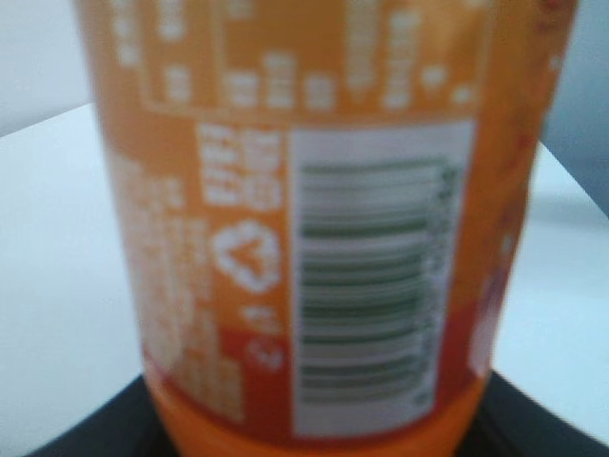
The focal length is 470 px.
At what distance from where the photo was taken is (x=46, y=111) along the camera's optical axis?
1.810 ft

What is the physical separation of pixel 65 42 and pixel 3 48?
0.072 m

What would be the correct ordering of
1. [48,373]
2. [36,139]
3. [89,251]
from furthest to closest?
[36,139] > [89,251] > [48,373]

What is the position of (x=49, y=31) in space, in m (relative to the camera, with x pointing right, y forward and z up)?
(-0.289, 0.526, 0.205)

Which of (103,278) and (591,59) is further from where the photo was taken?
(591,59)

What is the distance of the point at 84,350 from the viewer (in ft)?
0.731

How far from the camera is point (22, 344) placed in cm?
22.3

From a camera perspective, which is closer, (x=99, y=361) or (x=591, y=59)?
(x=99, y=361)

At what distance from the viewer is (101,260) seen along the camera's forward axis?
286 mm

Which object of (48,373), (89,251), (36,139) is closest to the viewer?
(48,373)

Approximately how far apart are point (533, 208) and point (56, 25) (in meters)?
0.529

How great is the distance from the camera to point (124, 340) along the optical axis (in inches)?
9.09

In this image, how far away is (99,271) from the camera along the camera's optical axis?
27.6 cm

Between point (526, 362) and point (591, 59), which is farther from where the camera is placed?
point (591, 59)

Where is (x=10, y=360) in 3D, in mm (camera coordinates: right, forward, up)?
(-135, 214, -66)

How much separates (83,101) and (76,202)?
30.5 cm

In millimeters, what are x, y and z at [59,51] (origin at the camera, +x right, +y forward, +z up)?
(-285, 543, 188)

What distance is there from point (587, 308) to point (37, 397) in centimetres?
26.6

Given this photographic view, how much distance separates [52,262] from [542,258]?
0.294 m

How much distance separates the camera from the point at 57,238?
300 mm

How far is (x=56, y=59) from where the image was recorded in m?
0.543

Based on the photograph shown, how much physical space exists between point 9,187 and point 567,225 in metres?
0.401

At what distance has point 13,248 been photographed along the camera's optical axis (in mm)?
288
